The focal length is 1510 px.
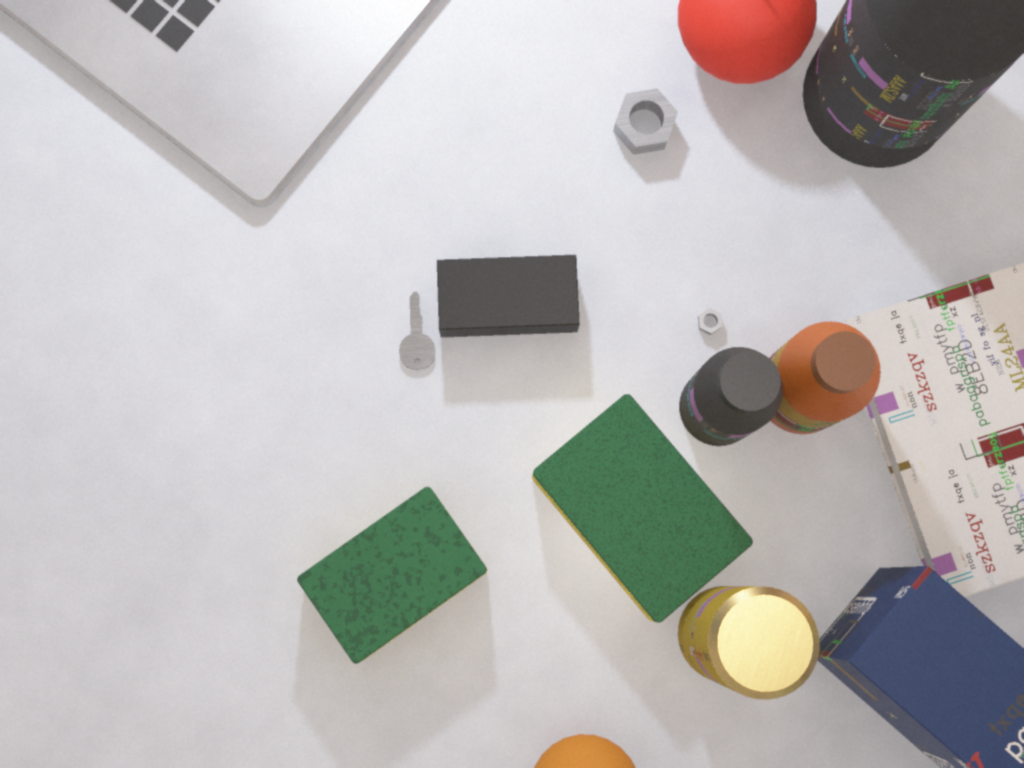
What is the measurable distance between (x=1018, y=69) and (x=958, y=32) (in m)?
0.239

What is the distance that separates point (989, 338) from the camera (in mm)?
844

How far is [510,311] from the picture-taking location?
2.751 feet

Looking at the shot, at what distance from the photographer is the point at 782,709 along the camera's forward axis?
0.838 metres

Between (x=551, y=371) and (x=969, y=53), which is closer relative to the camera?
(x=969, y=53)

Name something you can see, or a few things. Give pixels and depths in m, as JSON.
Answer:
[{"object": "box", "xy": [507, 296], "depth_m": 0.840}, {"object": "nut", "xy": [715, 316], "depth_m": 0.863}]

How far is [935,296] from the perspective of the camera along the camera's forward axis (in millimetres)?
847

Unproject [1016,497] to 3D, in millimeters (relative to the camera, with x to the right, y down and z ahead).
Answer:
(279, 63, 833)

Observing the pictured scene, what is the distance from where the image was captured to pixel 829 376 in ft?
2.461

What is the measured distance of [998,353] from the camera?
0.843 m

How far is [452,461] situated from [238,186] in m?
0.200

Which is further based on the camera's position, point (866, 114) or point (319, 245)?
point (319, 245)

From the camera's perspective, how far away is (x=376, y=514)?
0.851 meters

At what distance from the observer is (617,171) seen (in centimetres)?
87.8

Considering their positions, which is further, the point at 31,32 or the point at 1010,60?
the point at 31,32

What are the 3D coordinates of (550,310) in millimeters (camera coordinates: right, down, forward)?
(21, -41, 839)

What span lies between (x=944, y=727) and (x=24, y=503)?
1.675ft

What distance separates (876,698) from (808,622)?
10.1cm
